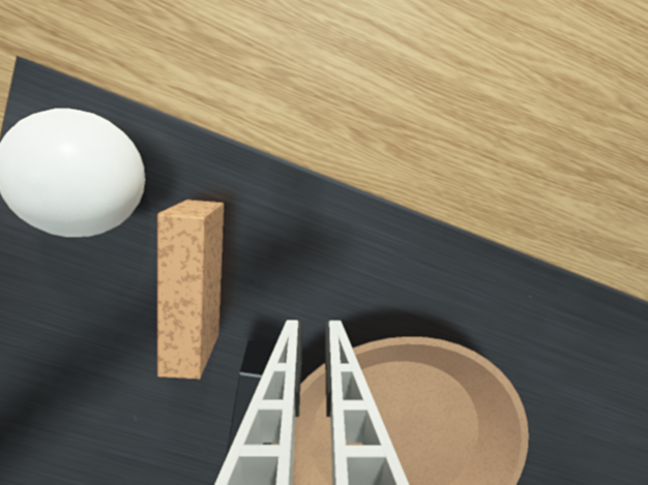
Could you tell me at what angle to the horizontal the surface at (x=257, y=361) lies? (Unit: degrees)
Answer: 90 deg.
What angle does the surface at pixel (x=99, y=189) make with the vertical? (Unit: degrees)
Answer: 42 deg.
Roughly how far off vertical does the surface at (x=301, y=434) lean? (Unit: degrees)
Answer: 54 deg.
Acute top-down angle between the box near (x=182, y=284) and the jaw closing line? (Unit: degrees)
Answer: 85 deg.
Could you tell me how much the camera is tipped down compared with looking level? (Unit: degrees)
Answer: 76 deg.
